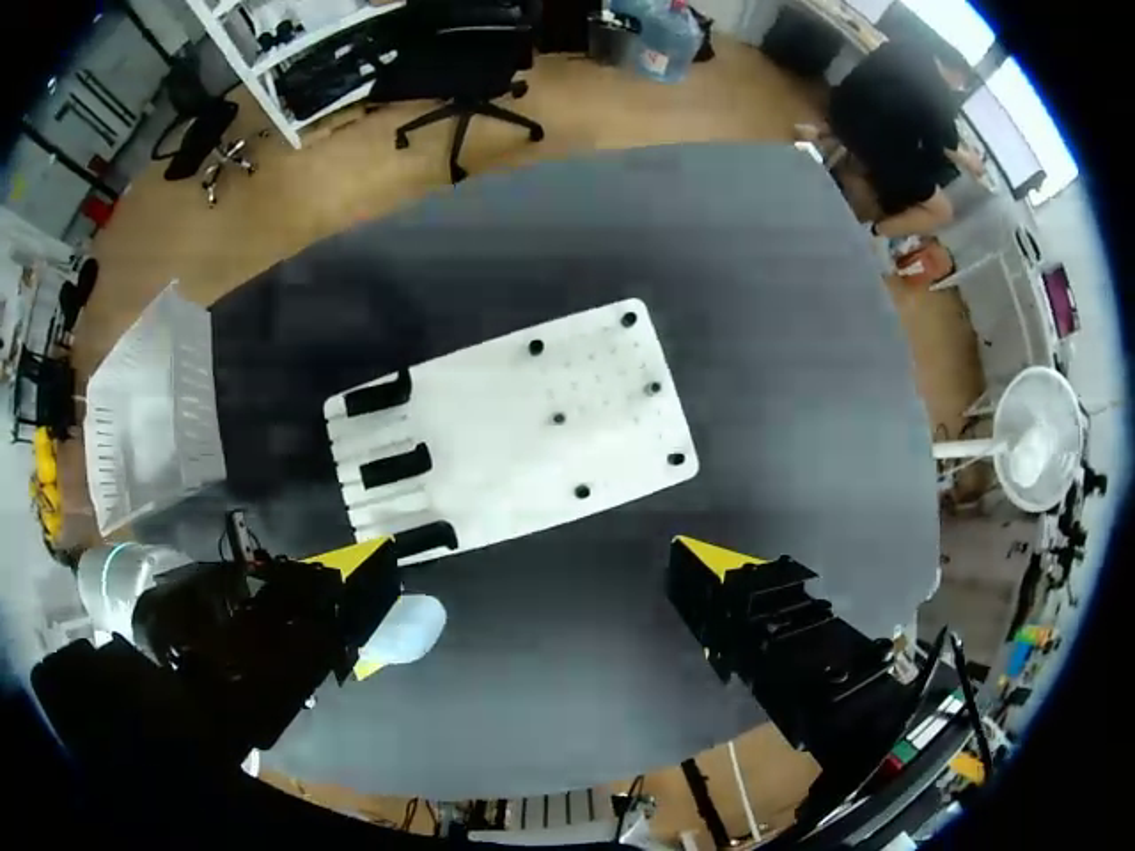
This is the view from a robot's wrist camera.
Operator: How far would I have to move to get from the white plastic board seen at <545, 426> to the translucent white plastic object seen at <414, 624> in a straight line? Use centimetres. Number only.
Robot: 18.7
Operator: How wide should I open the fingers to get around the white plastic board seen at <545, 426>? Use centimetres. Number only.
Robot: 15.6
